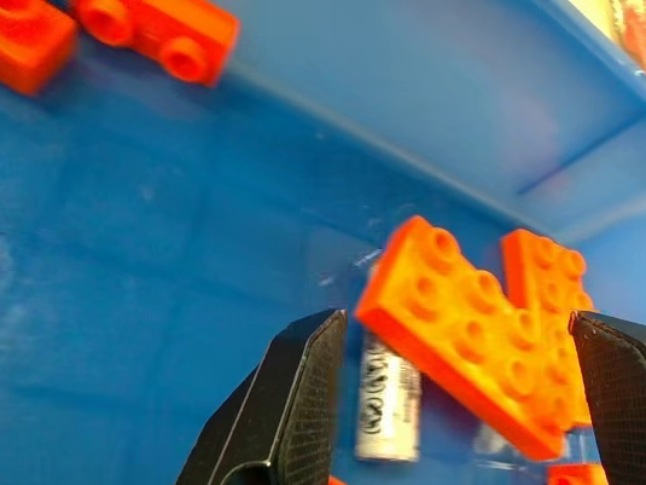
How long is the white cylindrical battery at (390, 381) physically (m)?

close to 0.026 metres

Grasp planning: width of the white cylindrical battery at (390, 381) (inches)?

About 0.6 inches across.

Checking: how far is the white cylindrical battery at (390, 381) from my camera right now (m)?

Roughly 0.118 metres from the viewpoint.

